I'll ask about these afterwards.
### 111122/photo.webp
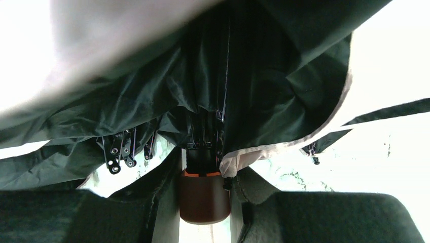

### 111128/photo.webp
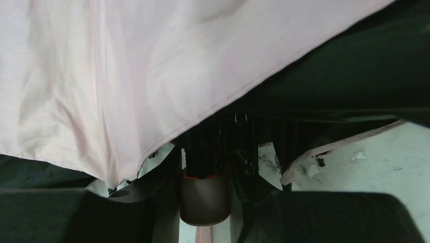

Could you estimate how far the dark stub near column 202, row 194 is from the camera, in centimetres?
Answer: 10.7 centimetres
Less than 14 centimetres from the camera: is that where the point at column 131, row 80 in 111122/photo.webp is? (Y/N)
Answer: Y
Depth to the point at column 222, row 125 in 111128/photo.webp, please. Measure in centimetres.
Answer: 11.2 centimetres
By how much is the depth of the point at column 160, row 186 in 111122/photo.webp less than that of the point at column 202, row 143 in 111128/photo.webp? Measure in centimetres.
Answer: 3.1 centimetres
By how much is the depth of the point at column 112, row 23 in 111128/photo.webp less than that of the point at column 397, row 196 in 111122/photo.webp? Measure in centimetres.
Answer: 6.1 centimetres
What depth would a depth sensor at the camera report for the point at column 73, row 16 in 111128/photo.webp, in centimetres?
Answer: 9.2 centimetres
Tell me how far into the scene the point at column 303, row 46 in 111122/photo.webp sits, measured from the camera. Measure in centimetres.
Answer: 8.6 centimetres
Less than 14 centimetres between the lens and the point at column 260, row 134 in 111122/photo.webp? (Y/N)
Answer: Y
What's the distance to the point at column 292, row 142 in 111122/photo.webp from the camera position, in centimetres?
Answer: 10.2 centimetres
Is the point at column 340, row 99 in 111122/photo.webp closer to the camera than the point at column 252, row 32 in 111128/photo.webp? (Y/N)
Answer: N
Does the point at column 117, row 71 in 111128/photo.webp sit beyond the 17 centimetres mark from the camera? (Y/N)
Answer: N
